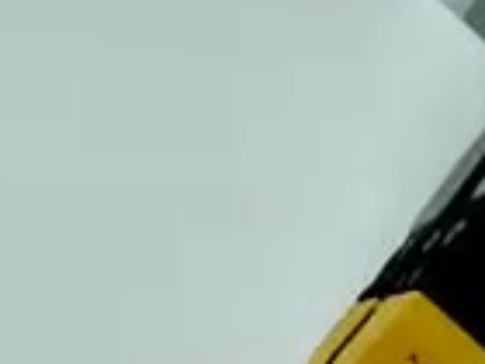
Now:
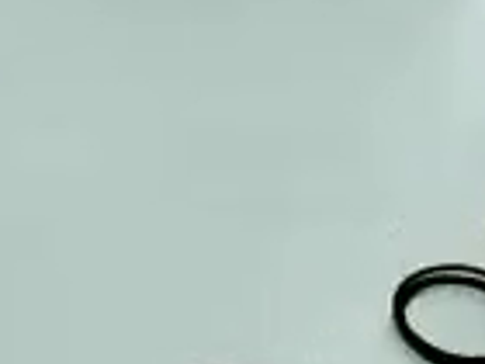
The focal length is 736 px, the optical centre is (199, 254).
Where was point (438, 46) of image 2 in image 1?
[424, 29]
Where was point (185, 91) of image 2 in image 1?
[143, 105]
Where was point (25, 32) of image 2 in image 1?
out of view
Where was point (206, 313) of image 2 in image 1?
out of view
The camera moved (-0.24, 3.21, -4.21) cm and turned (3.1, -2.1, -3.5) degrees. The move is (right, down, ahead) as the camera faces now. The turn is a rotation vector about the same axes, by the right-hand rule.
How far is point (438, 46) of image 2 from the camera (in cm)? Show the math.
In image 1: (424, 29)
Lens distortion: too large to triangulate
Depth ≈ 42.0 cm
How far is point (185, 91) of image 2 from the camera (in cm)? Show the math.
In image 1: (143, 105)
Lens distortion: small
Corrected for the turn = (143, 105) rotated by (-3.1, 2.1, 3.5) degrees = (178, 144)
Shift in y = 144 - 91 = 53 px
Pixels from centre = 144 - 254 = -110 px
Depth = (focal length · move down - pixels from centre · move ahead) / shift = (736 · 3.21 - (-110) · (-4.21)) / 53 = (2362.56 - 463.1) / 53 = 1899.46 / 53 = 35.8 cm
